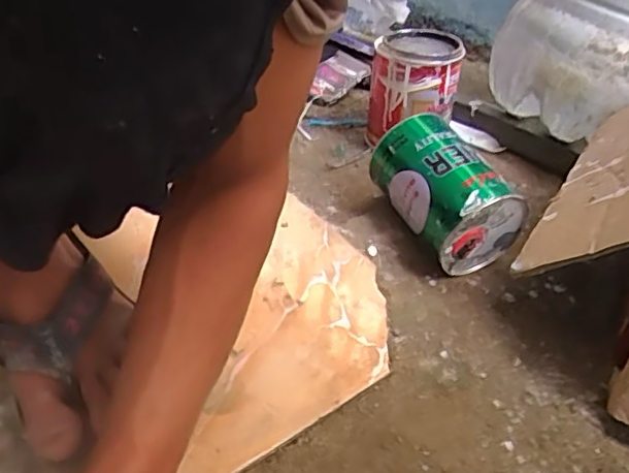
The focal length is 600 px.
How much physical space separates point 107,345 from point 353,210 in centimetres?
31.8

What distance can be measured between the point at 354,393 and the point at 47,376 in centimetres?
22.3

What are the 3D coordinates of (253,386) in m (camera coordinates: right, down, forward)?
(-0.047, 0.116, 0.467)

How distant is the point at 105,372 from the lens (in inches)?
16.70

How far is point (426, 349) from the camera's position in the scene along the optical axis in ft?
1.702

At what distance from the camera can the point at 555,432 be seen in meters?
0.474

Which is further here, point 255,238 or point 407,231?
point 407,231

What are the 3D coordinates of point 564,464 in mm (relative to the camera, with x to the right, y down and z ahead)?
(187, 170, 453)

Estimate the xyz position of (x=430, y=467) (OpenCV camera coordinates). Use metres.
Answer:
(0.084, 0.166, 0.435)

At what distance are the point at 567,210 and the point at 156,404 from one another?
0.424m

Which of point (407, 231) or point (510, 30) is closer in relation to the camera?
point (407, 231)

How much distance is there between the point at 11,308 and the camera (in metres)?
0.425

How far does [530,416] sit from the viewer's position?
1.579 ft

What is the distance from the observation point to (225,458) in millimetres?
421

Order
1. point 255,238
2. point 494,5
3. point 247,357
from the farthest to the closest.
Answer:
point 494,5, point 247,357, point 255,238

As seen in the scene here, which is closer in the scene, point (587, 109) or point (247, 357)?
point (247, 357)

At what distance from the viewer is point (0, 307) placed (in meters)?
0.432

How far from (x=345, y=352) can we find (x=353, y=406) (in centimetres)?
5.0

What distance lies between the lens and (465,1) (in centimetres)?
100.5

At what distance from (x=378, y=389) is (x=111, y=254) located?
27.7 cm

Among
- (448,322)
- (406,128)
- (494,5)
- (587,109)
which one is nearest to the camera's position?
(448,322)

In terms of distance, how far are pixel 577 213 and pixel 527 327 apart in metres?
0.116

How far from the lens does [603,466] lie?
0.457 meters
